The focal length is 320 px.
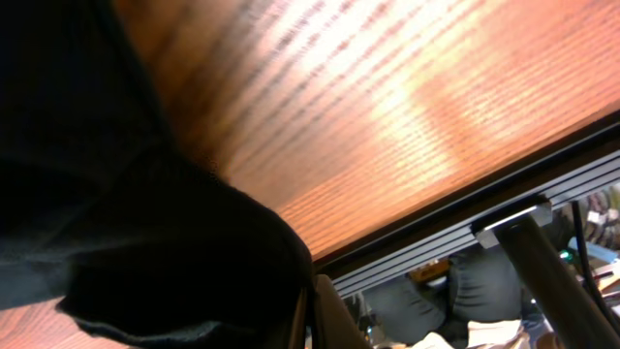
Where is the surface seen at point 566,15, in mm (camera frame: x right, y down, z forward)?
(85, -53, 104)

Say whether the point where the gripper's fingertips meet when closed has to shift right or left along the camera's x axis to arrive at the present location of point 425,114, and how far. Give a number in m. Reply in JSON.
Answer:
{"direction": "right", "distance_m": 0.048}

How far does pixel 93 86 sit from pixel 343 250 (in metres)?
0.184

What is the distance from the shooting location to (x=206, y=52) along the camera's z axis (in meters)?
0.087

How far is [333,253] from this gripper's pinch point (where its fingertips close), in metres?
0.141

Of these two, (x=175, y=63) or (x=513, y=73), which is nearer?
(x=175, y=63)

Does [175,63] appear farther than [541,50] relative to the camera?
No

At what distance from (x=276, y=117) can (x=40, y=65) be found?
6.7 cm

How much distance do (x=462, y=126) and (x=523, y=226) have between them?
0.096m

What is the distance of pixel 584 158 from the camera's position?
0.560ft

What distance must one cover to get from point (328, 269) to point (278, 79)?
0.168 m

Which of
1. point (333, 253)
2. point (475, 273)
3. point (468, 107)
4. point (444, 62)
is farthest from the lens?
point (475, 273)

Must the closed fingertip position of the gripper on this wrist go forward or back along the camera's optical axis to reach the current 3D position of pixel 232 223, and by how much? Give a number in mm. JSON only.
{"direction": "forward", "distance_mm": 35}

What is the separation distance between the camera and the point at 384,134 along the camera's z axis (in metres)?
0.133

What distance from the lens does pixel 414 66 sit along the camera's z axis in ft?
0.350

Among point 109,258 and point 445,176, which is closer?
point 109,258

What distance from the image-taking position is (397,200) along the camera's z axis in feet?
0.615

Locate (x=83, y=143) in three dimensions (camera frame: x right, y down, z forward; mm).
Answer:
(-74, -10, 101)

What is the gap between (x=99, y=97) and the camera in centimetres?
9.0

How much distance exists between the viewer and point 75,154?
0.104 m

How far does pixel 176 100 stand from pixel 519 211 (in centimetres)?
19.2

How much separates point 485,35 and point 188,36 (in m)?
0.093

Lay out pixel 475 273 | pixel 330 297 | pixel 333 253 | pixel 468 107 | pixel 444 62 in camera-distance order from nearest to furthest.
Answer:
pixel 330 297, pixel 444 62, pixel 468 107, pixel 333 253, pixel 475 273

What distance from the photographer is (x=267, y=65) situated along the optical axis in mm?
94

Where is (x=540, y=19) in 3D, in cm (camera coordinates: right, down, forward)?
(7.6, -5.1, 10.3)

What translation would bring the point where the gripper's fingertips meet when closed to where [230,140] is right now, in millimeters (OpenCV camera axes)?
(-29, -47, 21)

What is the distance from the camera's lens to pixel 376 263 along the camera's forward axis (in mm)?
218
